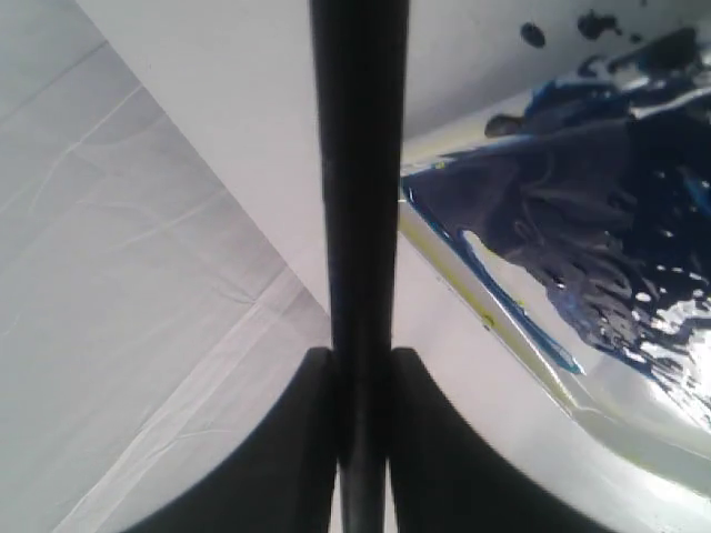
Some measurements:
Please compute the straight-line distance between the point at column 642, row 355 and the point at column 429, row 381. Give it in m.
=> About 0.122 m.
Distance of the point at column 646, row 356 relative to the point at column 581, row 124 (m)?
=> I'd say 0.104 m.
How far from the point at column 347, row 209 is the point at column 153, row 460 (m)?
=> Best guess: 0.775 m.
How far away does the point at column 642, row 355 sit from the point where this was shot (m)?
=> Close to 0.187 m.
